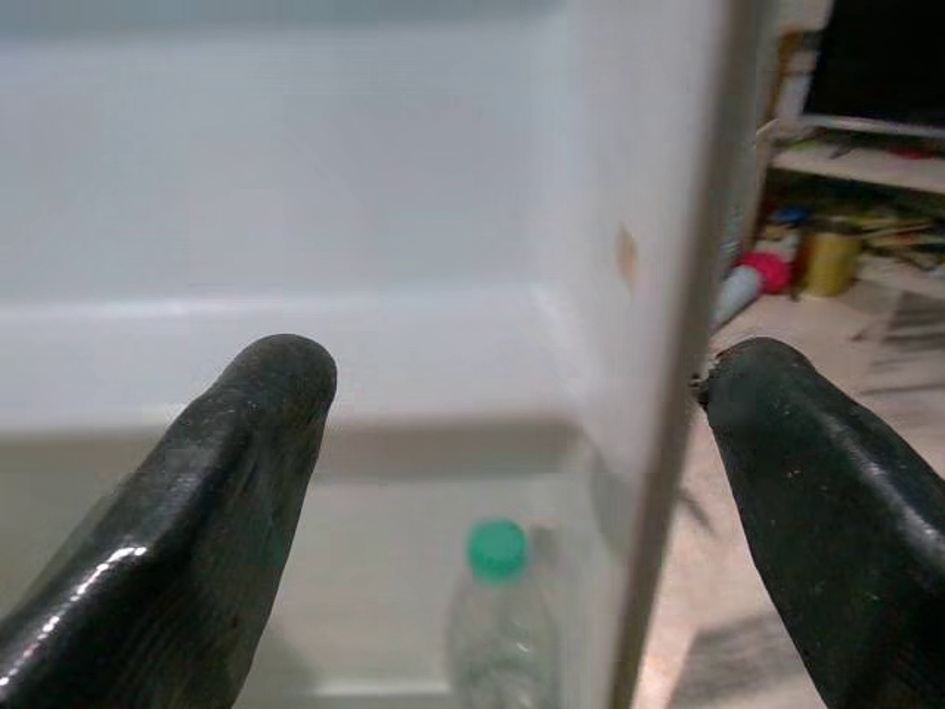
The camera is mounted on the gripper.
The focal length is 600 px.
How wide must the gripper open to fit around the green cap @ (496,547) in centimetres? Tell me briefly.
Roughly 2.7 centimeters.

